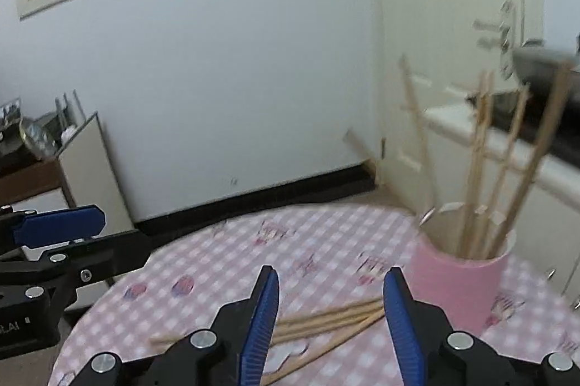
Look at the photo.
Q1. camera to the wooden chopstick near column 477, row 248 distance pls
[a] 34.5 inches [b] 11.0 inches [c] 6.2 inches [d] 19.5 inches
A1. [b] 11.0 inches

